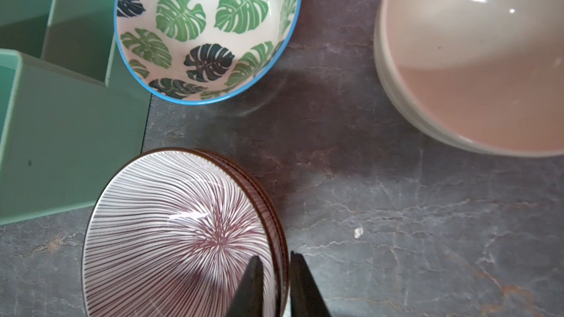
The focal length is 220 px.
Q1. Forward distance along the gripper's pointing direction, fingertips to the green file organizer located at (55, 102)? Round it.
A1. 6 centimeters.

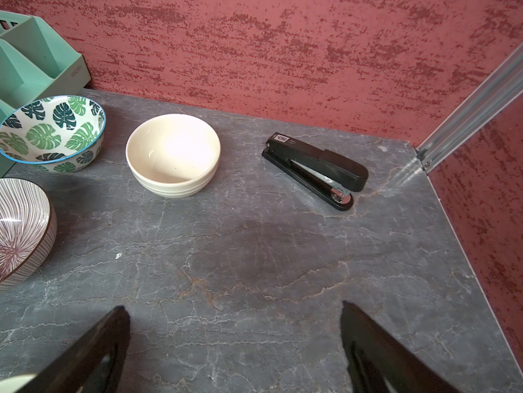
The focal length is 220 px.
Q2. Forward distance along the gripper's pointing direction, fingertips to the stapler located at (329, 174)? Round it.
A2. 22 centimeters.

